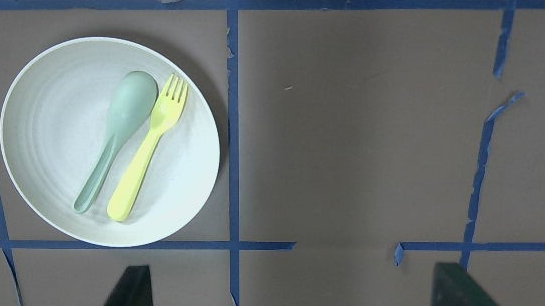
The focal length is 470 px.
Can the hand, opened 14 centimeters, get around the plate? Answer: no
